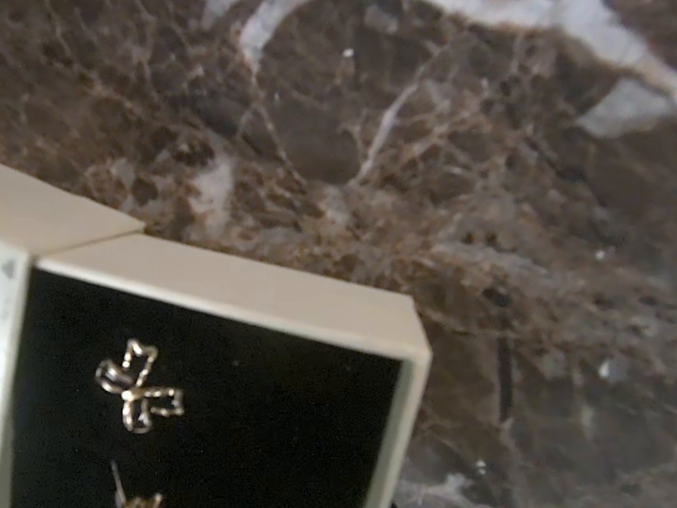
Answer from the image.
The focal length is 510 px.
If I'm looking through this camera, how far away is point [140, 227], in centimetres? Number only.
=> 10.5
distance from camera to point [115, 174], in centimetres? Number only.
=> 10.7
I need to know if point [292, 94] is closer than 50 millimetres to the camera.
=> Nope.
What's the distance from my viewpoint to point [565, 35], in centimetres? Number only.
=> 9.7
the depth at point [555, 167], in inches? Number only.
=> 3.9
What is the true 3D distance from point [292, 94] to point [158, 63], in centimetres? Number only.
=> 2.8
